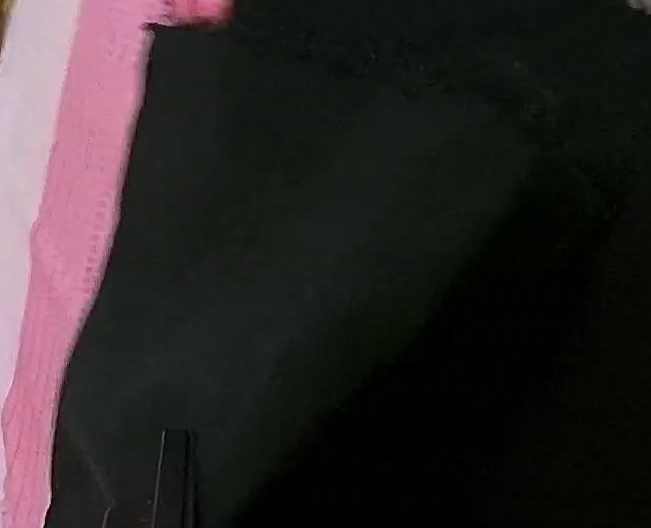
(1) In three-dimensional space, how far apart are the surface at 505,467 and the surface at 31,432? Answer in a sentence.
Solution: The distance is about 14.3 in.
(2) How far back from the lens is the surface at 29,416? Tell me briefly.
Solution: About 14.8 in from the camera.
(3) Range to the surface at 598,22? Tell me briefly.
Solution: Close to 3.8 in.
